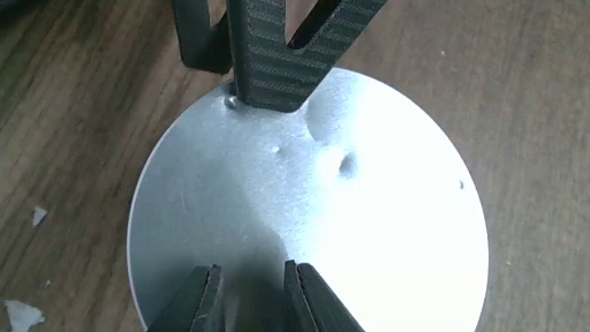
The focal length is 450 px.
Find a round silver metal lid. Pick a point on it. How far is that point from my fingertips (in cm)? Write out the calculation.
Where the fingertips would meet: at (255, 291), depth ~ 9.5 cm
Round silver metal lid: at (352, 186), depth ~ 10.5 cm
Ahead = object depth - fingertip depth = 10.5 - 9.5 = 1.0 cm
Right of the fingertips ~ 2.3 cm
Down from the fingertips ~ -2.1 cm
Straight-line distance = sqrt(ahead**2 + right**2 + down**2) = sqrt(1.0**2 + 2.3**2 + (-2.1)**2) = 3.3 cm
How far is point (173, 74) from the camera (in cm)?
21.4
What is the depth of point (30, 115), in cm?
20.2
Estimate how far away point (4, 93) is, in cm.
20.3
